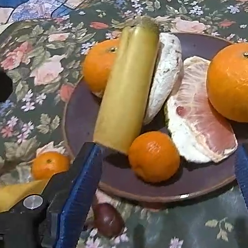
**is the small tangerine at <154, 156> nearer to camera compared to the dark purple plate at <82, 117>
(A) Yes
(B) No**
(A)

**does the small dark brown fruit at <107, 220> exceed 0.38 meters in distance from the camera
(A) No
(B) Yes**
(A)

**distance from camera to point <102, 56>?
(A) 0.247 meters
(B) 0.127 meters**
(A)

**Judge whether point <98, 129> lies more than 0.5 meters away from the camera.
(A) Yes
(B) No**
(B)

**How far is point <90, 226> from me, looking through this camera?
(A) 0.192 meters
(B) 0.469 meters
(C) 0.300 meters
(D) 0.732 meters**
(A)

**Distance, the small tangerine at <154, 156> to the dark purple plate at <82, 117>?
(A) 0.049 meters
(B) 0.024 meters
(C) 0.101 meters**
(C)

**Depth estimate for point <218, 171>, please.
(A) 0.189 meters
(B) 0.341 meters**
(A)

